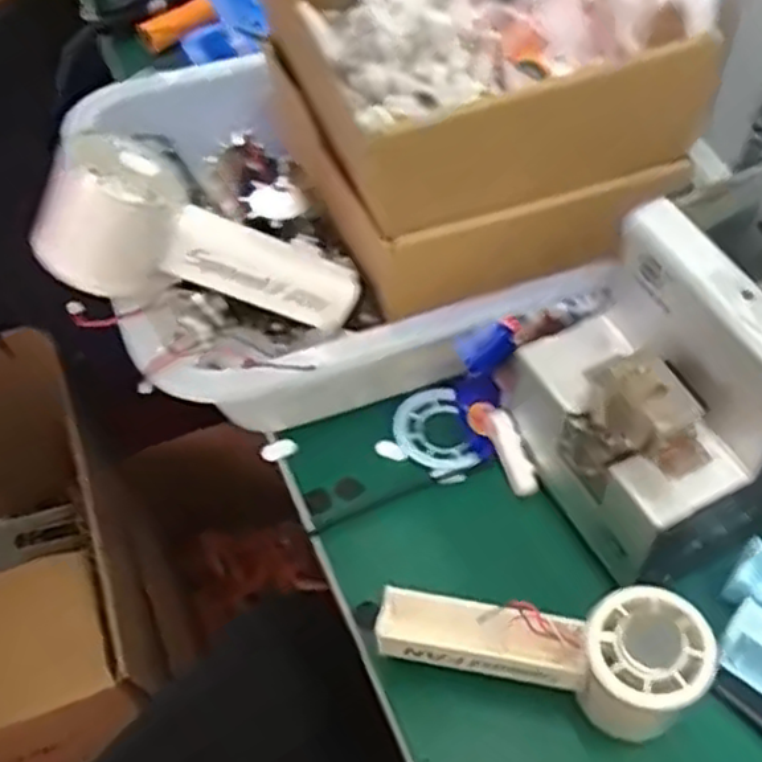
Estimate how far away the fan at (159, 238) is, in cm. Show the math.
Edges: (34, 221), (360, 286)
True span ≈ 17.2 cm
Span in pixels = sqrt((360 - 34)^2 + (286 - 221)^2) = 332 px
Focal length ≈ 880 px
Depth = focal length * true span / span in pixels = 880 * 17.2 / 332 = 45.6 cm
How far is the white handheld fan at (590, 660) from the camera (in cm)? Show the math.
Edges: (379, 653), (718, 653)
True span ≈ 16.2 cm
Span in pixels = 718 - 379 = 339 px
Depth = focal length * true span / span in pixels = 880 * 16.2 / 339 = 42.1 cm
